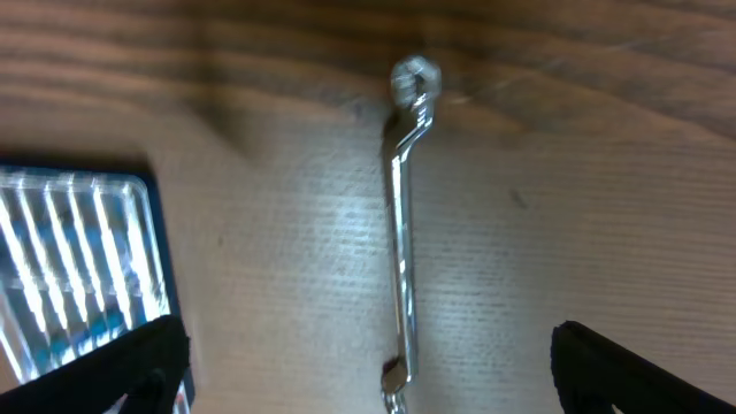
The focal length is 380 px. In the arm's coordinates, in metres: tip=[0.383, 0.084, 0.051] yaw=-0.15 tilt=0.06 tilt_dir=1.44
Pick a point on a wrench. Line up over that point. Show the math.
Wrench: at (401, 230)
Where the gripper would land: (369, 231)
Error right in the picture ≈ 0.013 m
Error up in the picture ≈ 0.001 m
Picture right, in the arm's axes = (cos(yaw), sin(yaw)) = (cos(-0.15), sin(-0.15)) = (0.989, -0.149)
Picture up, in the arm's axes = (-sin(yaw), cos(yaw)) = (0.149, 0.989)
Move = error right × picture right + error up × picture up = 0.013 × (0.989, -0.149) + 0.001 × (0.149, 0.989) = (0.013, -0.001) m
Target = tip + move = (0.383, 0.084) + (0.013, -0.001) = (0.396, 0.083) m
Distance to move = √(0.013² + (-0.001)²) = 0.013 m
Already lined up (within 0.02 m)? 0.013 < 0.02, so yes
